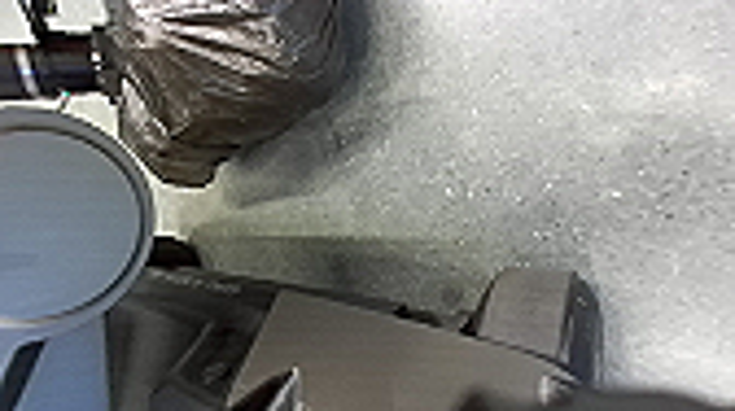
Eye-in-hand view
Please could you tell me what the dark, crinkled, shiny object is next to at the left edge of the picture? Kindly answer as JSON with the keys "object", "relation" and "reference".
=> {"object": "dark, crinkled, shiny object", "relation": "next to", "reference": "rounded blue-grey part with a pale rim"}
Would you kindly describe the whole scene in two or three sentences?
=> A pale grey, speckled surface fills much of the view, brightly lit on the right and shadowed towards the middle. A dark, wrinkled, shiny bag-like object is at the top left, above a rounded blue-grey part with a pale rim. Grey and black machine-like parts run along the bottom.
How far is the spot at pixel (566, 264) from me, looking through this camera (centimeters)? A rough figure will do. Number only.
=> 34
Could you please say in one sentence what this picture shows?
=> It shows a blurry close view of a pale, speckled grey surface with a dark, crinkled, shiny bag-like object at the upper left and grey and black equipment along the left and bottom.
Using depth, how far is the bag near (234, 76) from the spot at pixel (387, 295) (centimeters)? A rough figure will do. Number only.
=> 28
